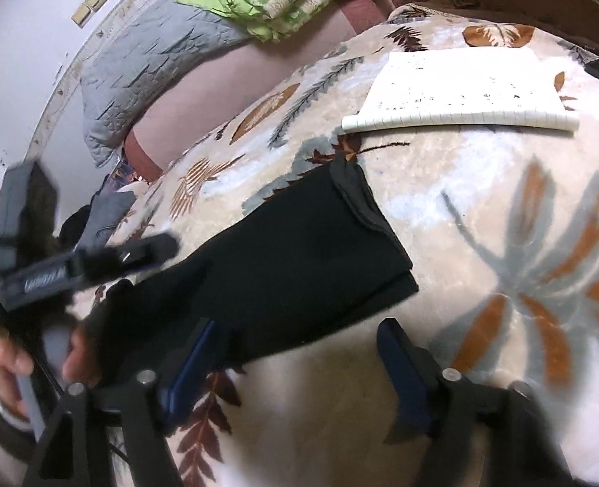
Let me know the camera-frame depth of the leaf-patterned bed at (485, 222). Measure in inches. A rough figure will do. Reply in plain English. The estimated depth of the leaf-patterned bed at (485, 222) from the camera is 4in.
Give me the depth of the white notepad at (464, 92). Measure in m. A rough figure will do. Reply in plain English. The white notepad at (464, 92) sits 0.17m from the camera.
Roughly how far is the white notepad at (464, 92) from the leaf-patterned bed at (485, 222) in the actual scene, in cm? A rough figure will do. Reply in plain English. The estimated distance from the leaf-patterned bed at (485, 222) to the white notepad at (464, 92) is 14cm.
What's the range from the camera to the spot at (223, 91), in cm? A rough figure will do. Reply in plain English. Relative to the camera, the spot at (223, 91) sits at a depth of 55cm.
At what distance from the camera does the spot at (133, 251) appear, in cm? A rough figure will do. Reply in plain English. The spot at (133, 251) is at a depth of 14cm.
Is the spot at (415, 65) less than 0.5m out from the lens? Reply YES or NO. YES.
